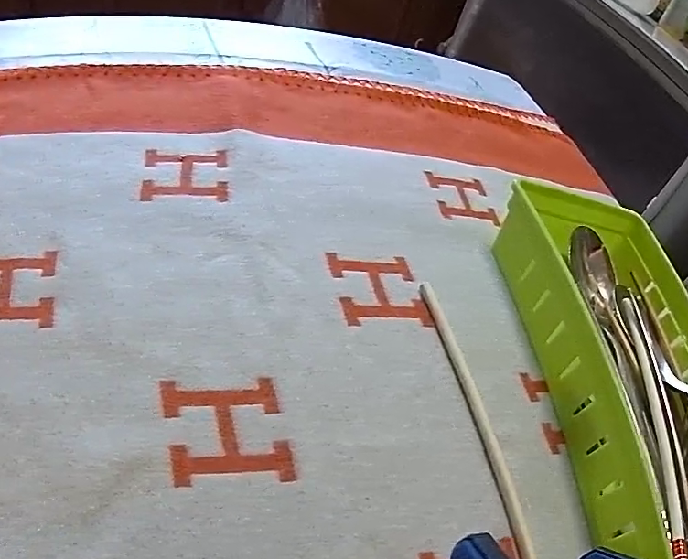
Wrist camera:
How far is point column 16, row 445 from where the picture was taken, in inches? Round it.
7 inches

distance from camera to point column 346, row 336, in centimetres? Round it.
25 centimetres

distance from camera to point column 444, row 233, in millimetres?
323 millimetres

